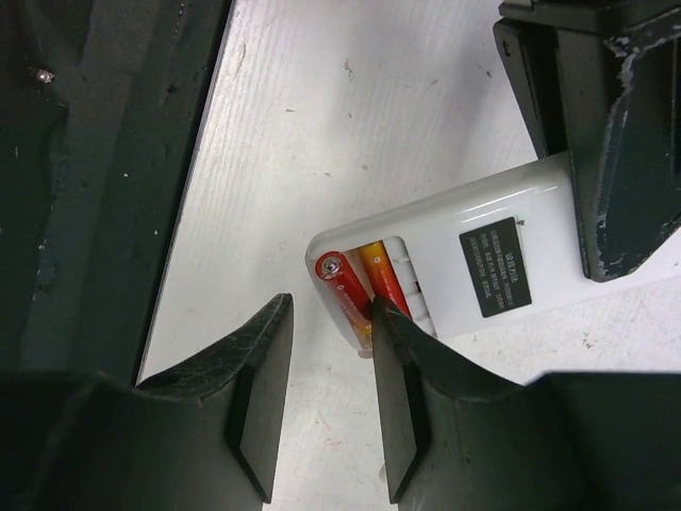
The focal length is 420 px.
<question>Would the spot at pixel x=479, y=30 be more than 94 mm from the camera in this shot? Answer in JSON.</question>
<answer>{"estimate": true}</answer>
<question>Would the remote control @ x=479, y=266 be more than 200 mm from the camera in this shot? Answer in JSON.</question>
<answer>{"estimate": false}</answer>
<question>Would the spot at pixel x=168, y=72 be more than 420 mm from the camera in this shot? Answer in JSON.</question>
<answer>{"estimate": false}</answer>
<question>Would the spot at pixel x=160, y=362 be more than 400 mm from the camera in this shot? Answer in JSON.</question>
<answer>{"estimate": false}</answer>
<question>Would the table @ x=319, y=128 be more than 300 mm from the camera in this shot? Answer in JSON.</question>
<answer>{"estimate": false}</answer>
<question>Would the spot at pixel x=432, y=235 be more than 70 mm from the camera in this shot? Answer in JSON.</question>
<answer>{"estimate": true}</answer>
